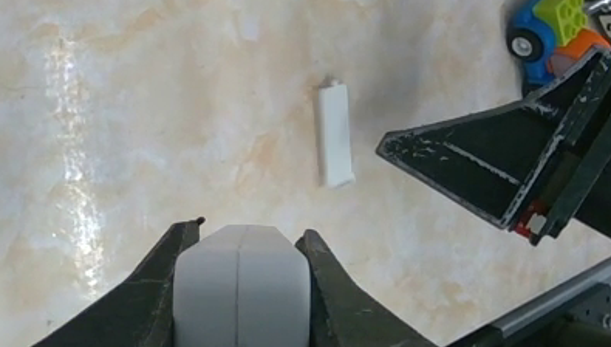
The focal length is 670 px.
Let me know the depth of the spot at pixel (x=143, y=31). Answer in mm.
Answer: 311 mm
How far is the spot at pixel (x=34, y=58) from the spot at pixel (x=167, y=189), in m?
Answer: 0.093 m
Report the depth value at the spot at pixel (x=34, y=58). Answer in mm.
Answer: 278 mm
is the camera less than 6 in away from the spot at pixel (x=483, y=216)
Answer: No
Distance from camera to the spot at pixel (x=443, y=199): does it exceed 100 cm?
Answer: No
